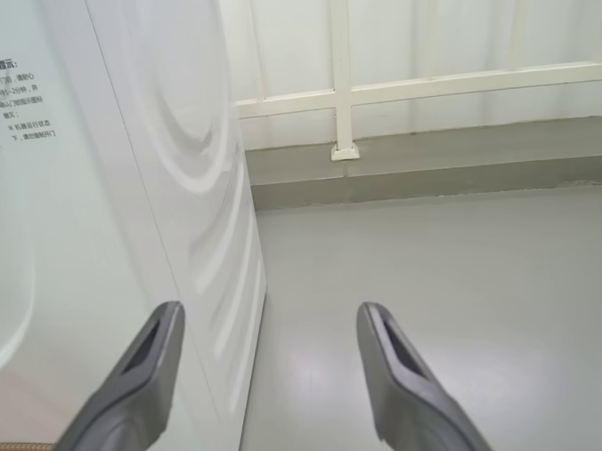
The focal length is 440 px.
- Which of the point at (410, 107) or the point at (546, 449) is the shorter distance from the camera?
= point at (546, 449)
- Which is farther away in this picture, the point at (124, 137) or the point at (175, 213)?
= point at (175, 213)
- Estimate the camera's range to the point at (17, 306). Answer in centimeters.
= 34.2
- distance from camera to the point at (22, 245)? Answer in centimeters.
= 30.8
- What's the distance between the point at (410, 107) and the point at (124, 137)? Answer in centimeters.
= 105.2
